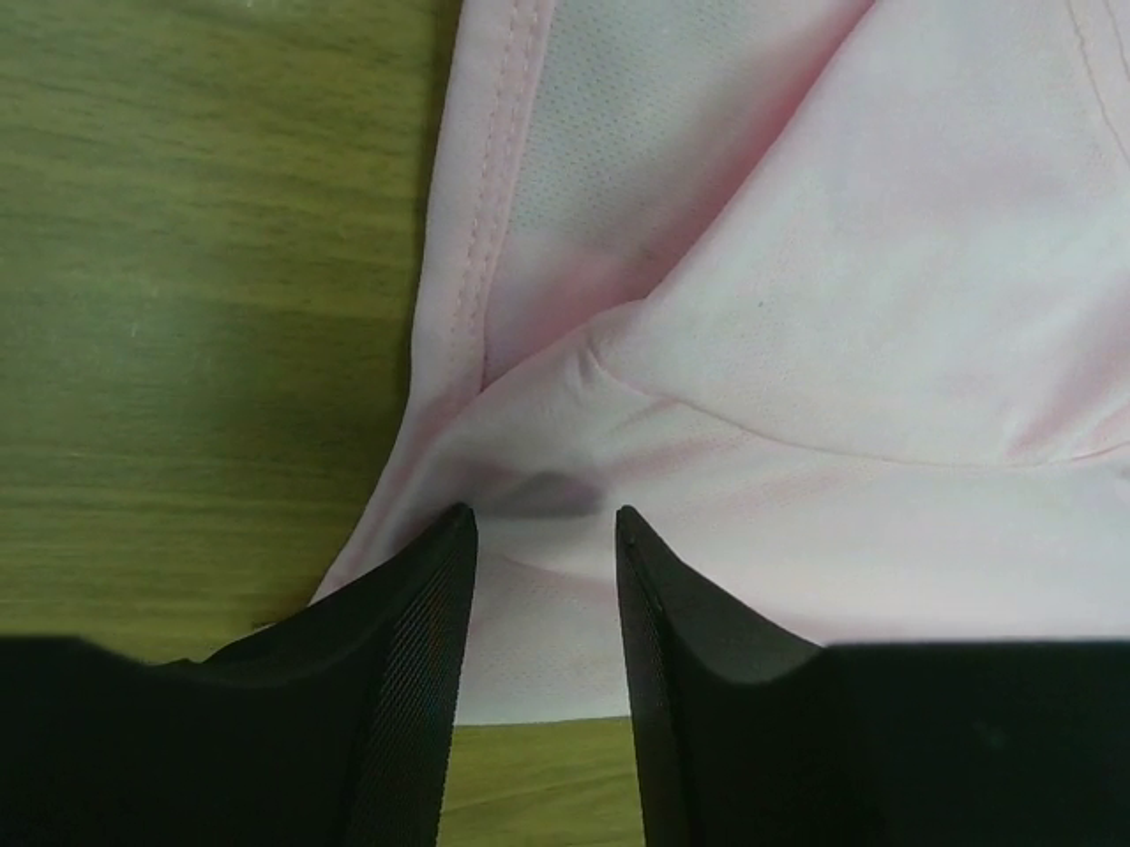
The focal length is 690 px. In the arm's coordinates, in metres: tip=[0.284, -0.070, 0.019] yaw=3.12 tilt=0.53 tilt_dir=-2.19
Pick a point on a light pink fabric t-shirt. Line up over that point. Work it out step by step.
Light pink fabric t-shirt: pixel (774, 283)
Where the gripper would land: (536, 512)
Error right in the image ~ 0.052 m
Error up in the image ~ 0.047 m
Image right, in the arm's axes = (cos(yaw), sin(yaw)) = (cos(3.12), sin(3.12)) = (-1.000, 0.022)
Image up, in the arm's axes = (-sin(yaw), cos(yaw)) = (-0.022, -1.000)
Move = error right * image right + error up * image up = 0.052 * (-1.000, 0.022) + 0.047 * (-0.022, -1.000) = (-0.053, -0.046) m
New position = tip + move = (0.284, -0.070) + (-0.053, -0.046) = (0.231, -0.116) m
Length of the move = sqrt((-0.053)**2 + (-0.046)**2) = 0.070 m
Lined up already (within 0.02 m)? 0.070 >= 0.02, so no
